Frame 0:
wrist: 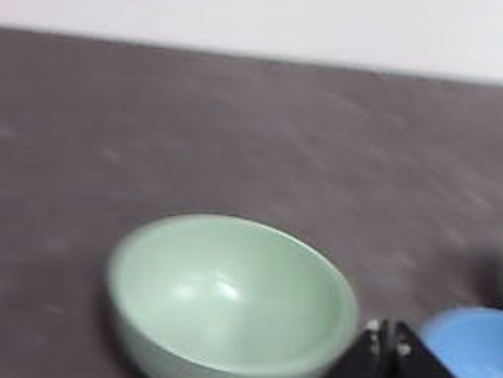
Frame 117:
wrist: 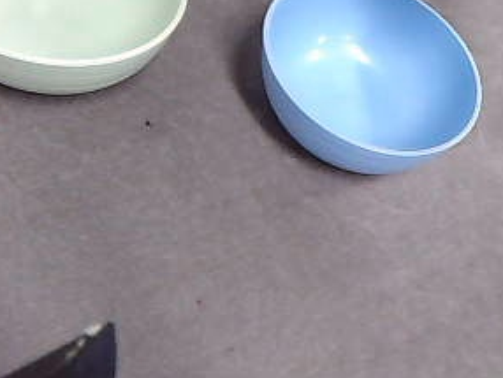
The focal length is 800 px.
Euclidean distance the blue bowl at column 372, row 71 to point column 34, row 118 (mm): 210
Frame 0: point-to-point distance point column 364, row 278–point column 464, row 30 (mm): 486
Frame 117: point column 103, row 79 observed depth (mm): 441
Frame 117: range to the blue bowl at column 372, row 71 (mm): 527
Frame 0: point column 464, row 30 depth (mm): 973
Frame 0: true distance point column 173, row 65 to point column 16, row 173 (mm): 270
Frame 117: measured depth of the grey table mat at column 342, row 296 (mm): 438
